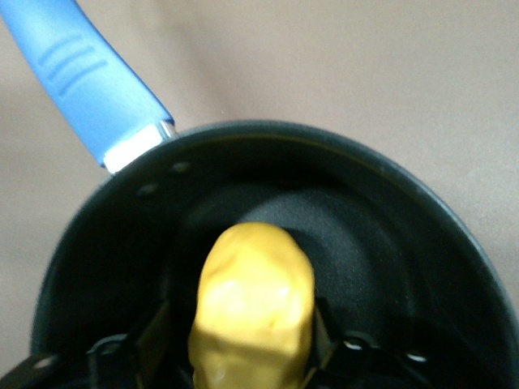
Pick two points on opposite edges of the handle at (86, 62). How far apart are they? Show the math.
Real span: about 3.1 cm
Edges: (46, 91), (110, 45)
Span in pixels = sqrt((110 - 46)^2 + (91 - 45)^2) = 79 px
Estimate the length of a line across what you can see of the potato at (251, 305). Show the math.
Real span: about 5.1 cm
Edges: (197, 304), (314, 308)
Span in pixels = sqrt((314 - 197)^2 + (308 - 304)^2) = 117 px
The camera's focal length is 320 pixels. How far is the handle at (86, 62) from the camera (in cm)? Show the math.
Distance from the camera = focal length * real span / span in pixels = 320 * 3.1 / 79 = 12.6 cm
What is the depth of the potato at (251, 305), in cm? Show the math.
Distance from the camera = focal length * real span / span in pixels = 320 * 5.1 / 117 = 13.9 cm
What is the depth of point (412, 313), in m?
0.16
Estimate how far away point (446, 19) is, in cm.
17.3
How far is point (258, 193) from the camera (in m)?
0.18
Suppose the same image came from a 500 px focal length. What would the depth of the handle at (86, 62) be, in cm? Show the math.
Distance from the camera = focal length * real span / span in pixels = 500 * 3.1 / 79 = 19.6 cm
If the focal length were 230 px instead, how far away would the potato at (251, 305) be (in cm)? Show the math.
Distance from the camera = focal length * real span / span in pixels = 230 * 5.1 / 117 = 10.0 cm
